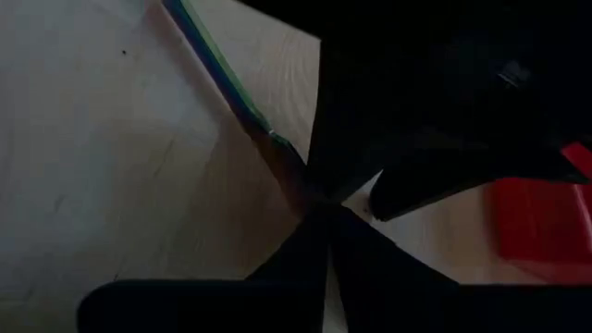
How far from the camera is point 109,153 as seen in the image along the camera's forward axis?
0.282 feet

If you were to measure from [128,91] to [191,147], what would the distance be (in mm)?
26

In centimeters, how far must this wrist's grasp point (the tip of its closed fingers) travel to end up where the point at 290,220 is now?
1.4

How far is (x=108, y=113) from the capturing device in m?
0.089

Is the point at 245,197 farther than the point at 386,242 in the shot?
Yes

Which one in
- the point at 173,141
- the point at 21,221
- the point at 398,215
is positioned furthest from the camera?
the point at 398,215

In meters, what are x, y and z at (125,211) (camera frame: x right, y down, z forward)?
(-0.049, 0.012, 0.084)

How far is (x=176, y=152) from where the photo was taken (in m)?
0.097

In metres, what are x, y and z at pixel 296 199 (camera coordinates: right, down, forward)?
(-0.001, 0.012, 0.115)

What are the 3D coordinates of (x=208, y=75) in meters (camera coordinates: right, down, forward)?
(-0.034, -0.035, 0.112)

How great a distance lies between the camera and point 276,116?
0.122 meters

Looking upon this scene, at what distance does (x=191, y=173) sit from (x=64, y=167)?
0.109 feet

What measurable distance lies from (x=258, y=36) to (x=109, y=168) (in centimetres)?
8.1

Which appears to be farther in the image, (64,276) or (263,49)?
(263,49)

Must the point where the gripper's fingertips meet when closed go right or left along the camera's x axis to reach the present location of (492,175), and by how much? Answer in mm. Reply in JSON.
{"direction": "right", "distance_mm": 51}

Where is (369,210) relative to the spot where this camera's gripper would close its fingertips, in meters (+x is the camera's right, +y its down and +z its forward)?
(0.022, 0.001, 0.027)

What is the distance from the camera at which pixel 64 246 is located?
7.5cm

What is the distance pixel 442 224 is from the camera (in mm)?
166

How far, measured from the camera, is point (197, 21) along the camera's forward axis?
0.355 ft

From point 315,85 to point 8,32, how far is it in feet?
0.346

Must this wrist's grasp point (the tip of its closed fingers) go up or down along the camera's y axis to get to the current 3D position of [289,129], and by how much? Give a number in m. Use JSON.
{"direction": "up", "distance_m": 0.034}

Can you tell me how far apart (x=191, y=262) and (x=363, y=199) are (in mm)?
78

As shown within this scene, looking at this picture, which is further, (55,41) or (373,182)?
(373,182)

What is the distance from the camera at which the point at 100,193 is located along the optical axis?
8.2 cm

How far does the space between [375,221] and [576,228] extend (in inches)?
4.14

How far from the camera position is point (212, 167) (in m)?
0.102

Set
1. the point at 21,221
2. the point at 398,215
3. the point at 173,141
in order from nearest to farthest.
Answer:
the point at 21,221
the point at 173,141
the point at 398,215
